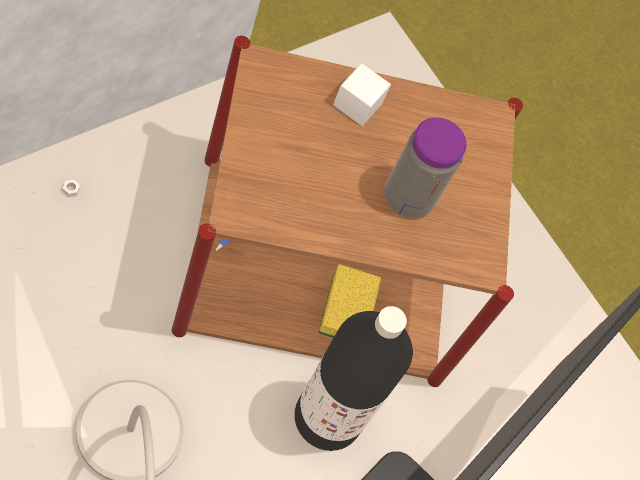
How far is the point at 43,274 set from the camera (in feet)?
5.17

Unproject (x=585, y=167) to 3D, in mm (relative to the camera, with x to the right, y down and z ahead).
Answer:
(566, -155, 2662)

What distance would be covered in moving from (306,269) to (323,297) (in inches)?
1.76

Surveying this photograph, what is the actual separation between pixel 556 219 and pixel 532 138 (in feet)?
0.64

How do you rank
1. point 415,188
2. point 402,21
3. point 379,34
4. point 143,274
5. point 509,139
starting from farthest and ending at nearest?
point 402,21, point 379,34, point 143,274, point 509,139, point 415,188

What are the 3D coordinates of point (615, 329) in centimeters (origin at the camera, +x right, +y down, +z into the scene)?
(27.5, 8.3, 116.3)

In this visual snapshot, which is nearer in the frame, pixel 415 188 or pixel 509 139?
pixel 415 188

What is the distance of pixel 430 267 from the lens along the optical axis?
1.38 metres

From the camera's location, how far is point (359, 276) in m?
1.62

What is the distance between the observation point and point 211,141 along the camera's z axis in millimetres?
1646

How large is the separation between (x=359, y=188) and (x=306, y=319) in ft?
0.89

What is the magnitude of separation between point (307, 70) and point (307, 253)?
0.24 m

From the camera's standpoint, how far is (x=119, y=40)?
211.9 cm

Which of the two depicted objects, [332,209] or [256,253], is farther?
[256,253]

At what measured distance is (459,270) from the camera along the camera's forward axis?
4.541 ft

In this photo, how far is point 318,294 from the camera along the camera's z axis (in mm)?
1633

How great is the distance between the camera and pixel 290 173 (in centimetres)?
139.5

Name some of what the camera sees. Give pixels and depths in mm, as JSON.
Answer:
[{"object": "sponge", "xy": [348, 297], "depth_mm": 1607}, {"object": "jar", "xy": [425, 167], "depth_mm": 1306}]
